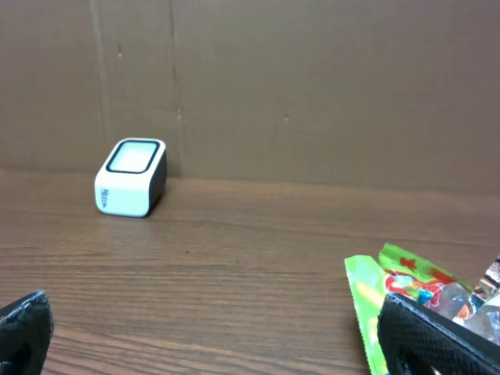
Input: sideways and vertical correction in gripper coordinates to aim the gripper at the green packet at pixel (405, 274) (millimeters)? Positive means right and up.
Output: (181, -137)
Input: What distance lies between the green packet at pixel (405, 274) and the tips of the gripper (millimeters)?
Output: 293
